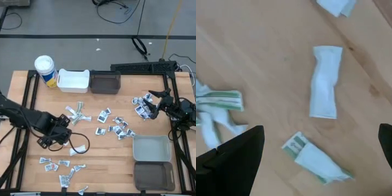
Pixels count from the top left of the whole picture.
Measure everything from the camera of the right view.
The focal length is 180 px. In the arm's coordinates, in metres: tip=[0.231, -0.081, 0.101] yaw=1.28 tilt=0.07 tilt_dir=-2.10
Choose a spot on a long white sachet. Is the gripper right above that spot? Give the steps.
Long white sachet: pixel (324, 81)
Where the gripper would land: (319, 87)
Error right in the image ≈ 0.006 m
Error up in the image ≈ 0.006 m
Image right, in the arm's axes = (cos(yaw), sin(yaw)) = (cos(1.28), sin(1.28)) = (0.287, 0.958)
Image up, in the arm's axes = (-sin(yaw), cos(yaw)) = (-0.958, 0.287)
Move = error right * image right + error up * image up = 0.006 * (0.287, 0.958) + 0.006 * (-0.958, 0.287) = (-0.004, 0.007) m
Target = tip + move = (0.231, -0.081) + (-0.004, 0.007) = (0.227, -0.074) m
Distance to move = sqrt((-0.004)^2 + 0.007^2) = 0.008 m
Lined up (within 0.02 m)? 0.008 < 0.02, so yes
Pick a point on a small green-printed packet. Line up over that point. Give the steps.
Small green-printed packet: pixel (296, 144)
Where the gripper would land: (319, 87)
Error right in the image ≈ -0.031 m
Error up in the image ≈ -0.086 m
Image right, in the arm's axes = (cos(yaw), sin(yaw)) = (cos(1.28), sin(1.28)) = (0.287, 0.958)
Image up, in the arm's axes = (-sin(yaw), cos(yaw)) = (-0.958, 0.287)
Move = error right * image right + error up * image up = -0.031 * (0.287, 0.958) + (-0.086) * (-0.958, 0.287) = (0.073, -0.054) m
Target = tip + move = (0.231, -0.081) + (0.073, -0.054) = (0.304, -0.135) m
Distance to move = sqrt(0.073^2 + (-0.054)^2) = 0.091 m
Lined up to begin with (within 0.02 m)? 0.091 >= 0.02, so no
